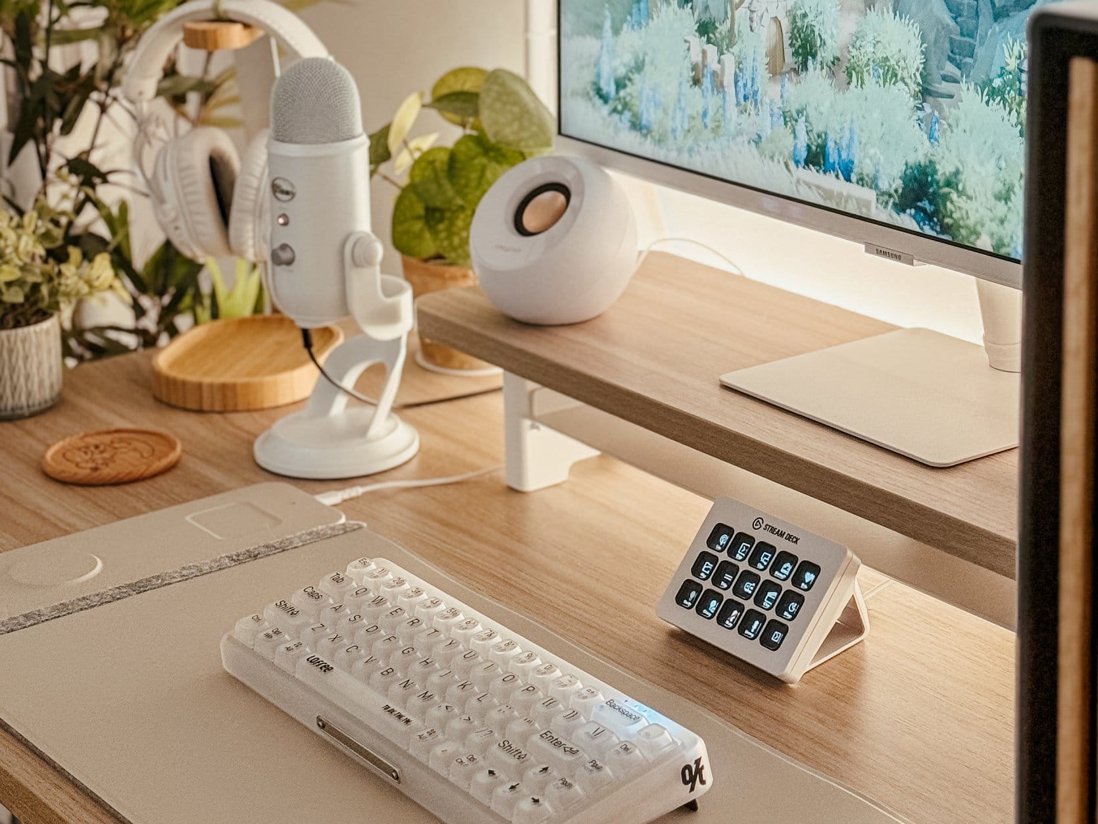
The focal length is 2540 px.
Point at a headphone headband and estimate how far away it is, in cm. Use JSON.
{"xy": [209, 5], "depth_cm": 193.6}
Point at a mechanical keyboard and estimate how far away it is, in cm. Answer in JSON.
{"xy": [468, 715], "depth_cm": 141.6}
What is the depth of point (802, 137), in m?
1.66
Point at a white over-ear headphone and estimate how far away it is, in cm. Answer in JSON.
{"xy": [206, 153], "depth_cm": 189.9}
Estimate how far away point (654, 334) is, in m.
1.75
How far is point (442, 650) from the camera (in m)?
1.47
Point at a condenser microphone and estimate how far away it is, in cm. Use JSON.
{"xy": [316, 189], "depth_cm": 178.4}
